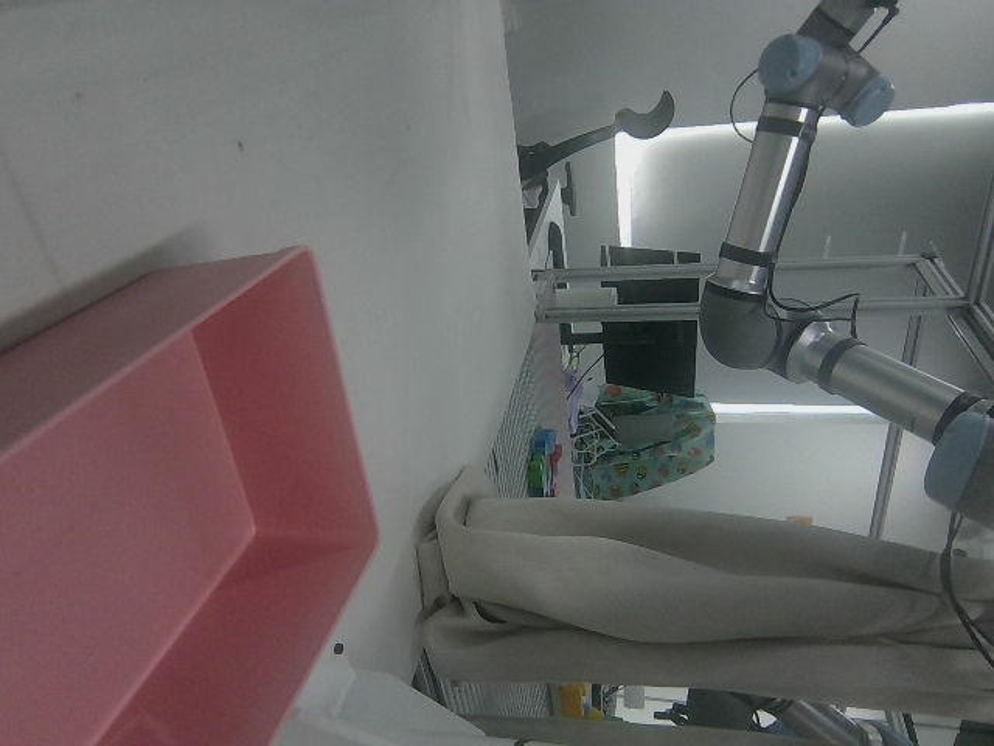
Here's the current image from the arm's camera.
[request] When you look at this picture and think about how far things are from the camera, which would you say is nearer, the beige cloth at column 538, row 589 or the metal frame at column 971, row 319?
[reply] The beige cloth.
